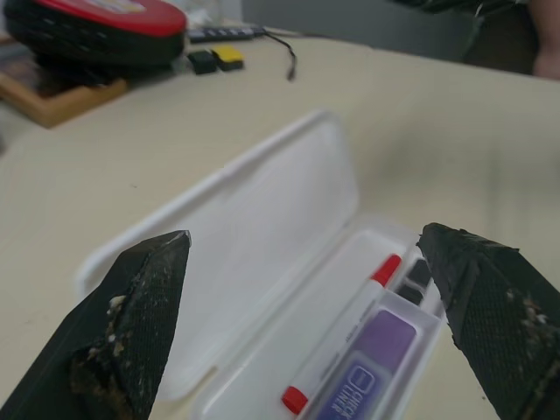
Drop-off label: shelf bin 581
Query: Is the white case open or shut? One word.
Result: Open
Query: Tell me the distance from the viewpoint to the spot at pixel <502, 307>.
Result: 2.7 inches
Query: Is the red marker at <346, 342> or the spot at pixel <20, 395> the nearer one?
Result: The spot at pixel <20, 395>
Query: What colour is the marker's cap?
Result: The marker's cap is red.
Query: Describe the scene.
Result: A white plastic case lies on a pale tabletop between two dark gripper fingers, with a marker and other small items inside. In the blurry background are a red and black object, a wooden item, a power strip and some small yellow and black things. Part of a person can be seen at the upper right.
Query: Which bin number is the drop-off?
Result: Bin 581
